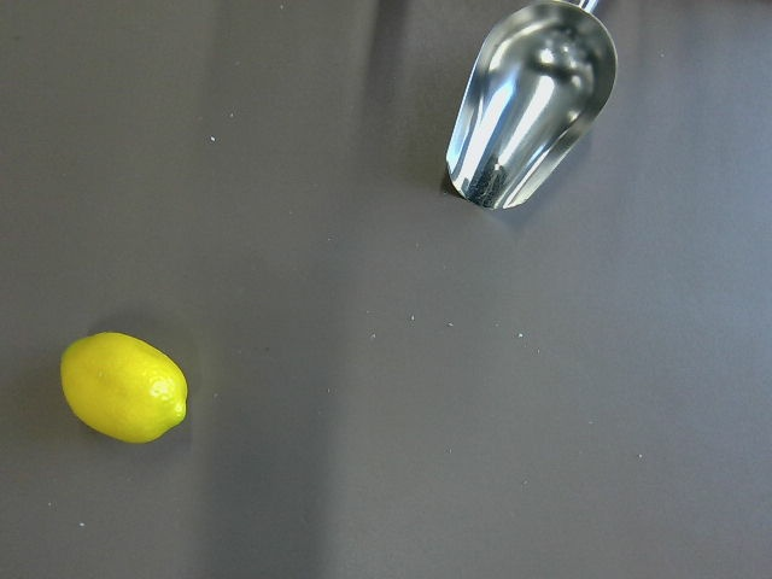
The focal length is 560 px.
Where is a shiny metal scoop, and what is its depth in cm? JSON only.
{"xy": [539, 85], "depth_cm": 39.4}
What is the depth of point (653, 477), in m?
0.39
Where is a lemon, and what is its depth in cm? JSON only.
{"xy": [122, 385], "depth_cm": 35.3}
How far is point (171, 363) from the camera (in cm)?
37.7
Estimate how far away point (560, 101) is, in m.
0.39
